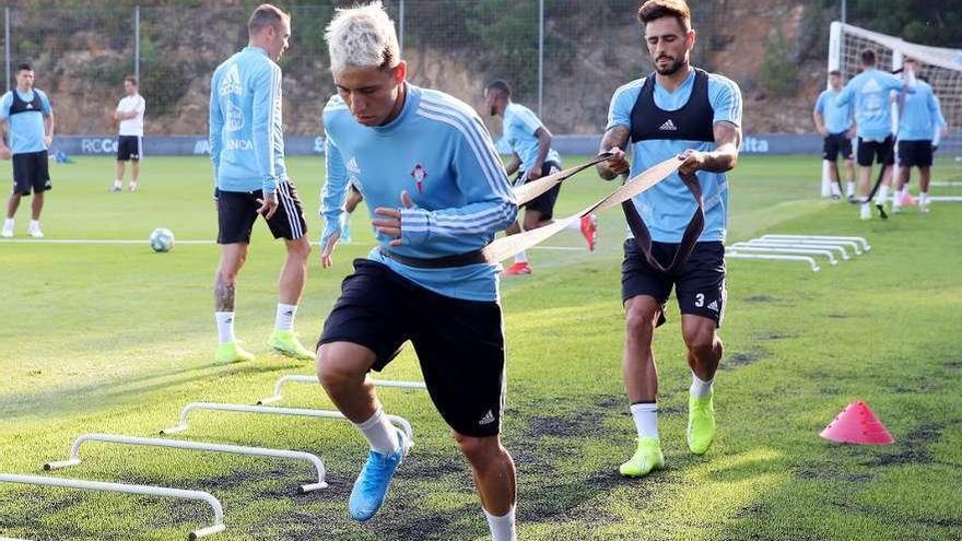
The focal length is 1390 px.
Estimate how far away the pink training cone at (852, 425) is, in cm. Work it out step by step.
Edges: (820, 436), (892, 436)
Real size ≈ 35.0 cm
Size in pixels = 892 − 820 = 72 px
Distance = focal length × real size ÷ size in pixels = 1390 × 35.0 ÷ 72 = 675.7 cm
